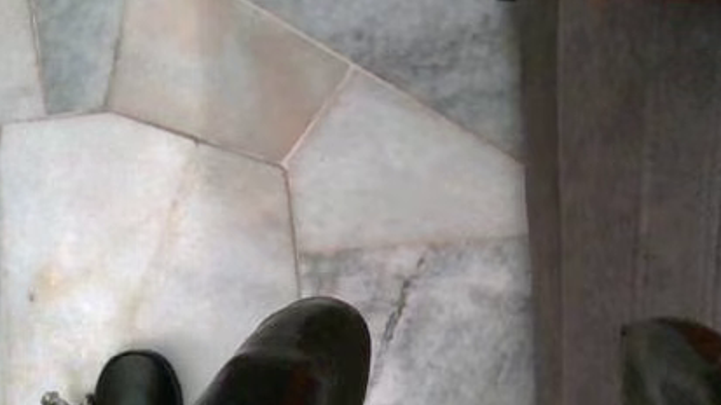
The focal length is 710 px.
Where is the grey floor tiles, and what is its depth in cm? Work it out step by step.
Position in the image: (407, 177)
Edges: (286, 165), (504, 153)
Span in the image = √((504 − 286)² + (165 − 153)²) = 218 px
Real span ≈ 21.0 cm
Distance from the camera = focal length × real span / span in the image = 710 × 21.0 / 218 = 68.4 cm
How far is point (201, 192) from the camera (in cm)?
63.3
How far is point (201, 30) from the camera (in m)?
0.631
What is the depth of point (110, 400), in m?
0.596
